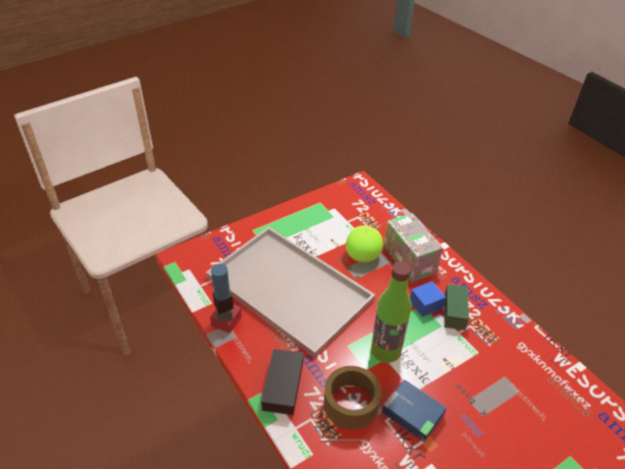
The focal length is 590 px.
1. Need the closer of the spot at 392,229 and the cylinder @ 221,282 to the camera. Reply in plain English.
The cylinder @ 221,282, by the look of it.
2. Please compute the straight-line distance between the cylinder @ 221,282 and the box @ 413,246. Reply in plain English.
I'd say 413mm.
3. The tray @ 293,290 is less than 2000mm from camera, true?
Yes.
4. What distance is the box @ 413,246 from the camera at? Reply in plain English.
About 1227mm.
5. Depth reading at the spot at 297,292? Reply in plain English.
It's 1229mm away.
